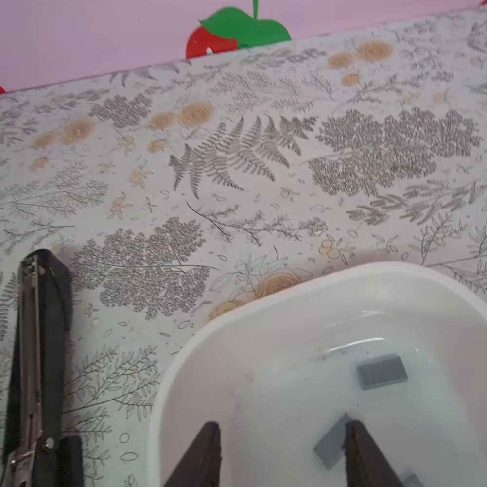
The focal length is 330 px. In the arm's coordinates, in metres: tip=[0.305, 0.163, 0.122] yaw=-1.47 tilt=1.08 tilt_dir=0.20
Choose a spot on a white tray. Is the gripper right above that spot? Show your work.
White tray: pixel (260, 375)
Spot straight below the gripper: (312, 466)
Offset right in the picture ≈ -0.030 m
Offset up in the picture ≈ 0.046 m
Picture right, in the arm's axes = (cos(yaw), sin(yaw)) = (cos(-1.47), sin(-1.47)) = (0.101, -0.995)
Picture up, in the arm's axes = (-sin(yaw), cos(yaw)) = (0.995, 0.101)
Move = offset right * picture right + offset up * picture up = -0.030 * (0.101, -0.995) + 0.046 * (0.995, 0.101) = (0.043, 0.034) m
New position = tip + move = (0.305, 0.163) + (0.043, 0.034) = (0.348, 0.197) m
Distance to move = sqrt(0.043^2 + 0.034^2) = 0.055 m
Lined up (within 0.02 m)? 0.055 >= 0.02, so no
